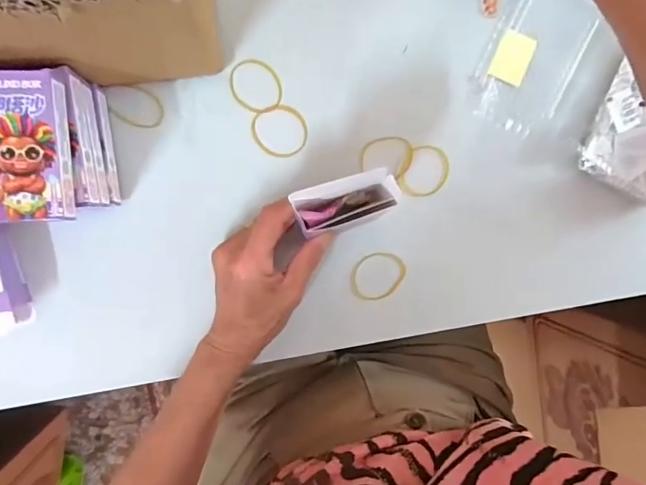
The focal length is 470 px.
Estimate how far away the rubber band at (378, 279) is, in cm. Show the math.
Endpoints: (350, 276), (406, 276)
Physical size ≈ 4.9 cm
Size in the image = 406 - 350 = 56 px
Depth = focal length × physical size / size in the image = 470 × 4.9 / 56 = 41.1 cm
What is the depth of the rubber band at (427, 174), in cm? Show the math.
Endpoints: (423, 144), (423, 197)
Physical size ≈ 4.6 cm
Size in the image = 197 - 144 = 53 px
Depth = focal length × physical size / size in the image = 470 × 4.6 / 53 = 40.8 cm
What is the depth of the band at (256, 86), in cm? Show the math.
Endpoints: (256, 59), (256, 114)
Physical size ≈ 4.5 cm
Size in the image = 114 - 59 = 55 px
Depth = focal length × physical size / size in the image = 470 × 4.5 / 55 = 38.5 cm
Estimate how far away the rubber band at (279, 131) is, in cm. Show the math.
Endpoints: (250, 131), (308, 131)
Physical size ≈ 4.9 cm
Size in the image = 308 - 250 = 58 px
Depth = focal length × physical size / size in the image = 470 × 4.9 / 58 = 39.7 cm
